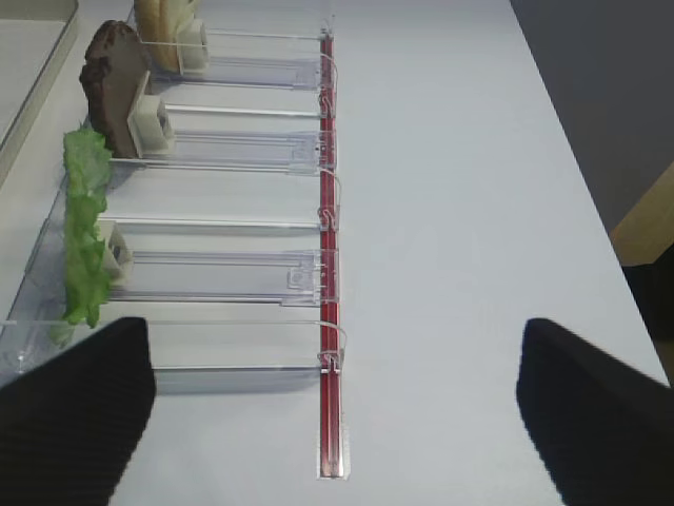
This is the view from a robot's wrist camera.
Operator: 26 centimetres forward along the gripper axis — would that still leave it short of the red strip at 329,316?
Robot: No.
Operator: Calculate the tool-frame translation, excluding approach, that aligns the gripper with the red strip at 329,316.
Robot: 0.5 centimetres left; 9.6 centimetres down.
